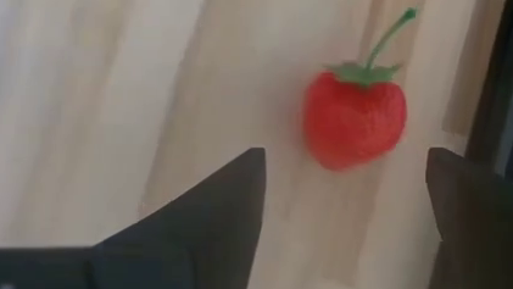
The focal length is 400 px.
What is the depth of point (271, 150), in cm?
16.0
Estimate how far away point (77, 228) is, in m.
0.14
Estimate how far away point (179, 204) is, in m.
0.07
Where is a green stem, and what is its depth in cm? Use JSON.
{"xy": [373, 55], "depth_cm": 15.9}
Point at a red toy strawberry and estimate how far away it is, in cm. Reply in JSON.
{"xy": [355, 100], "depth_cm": 13.6}
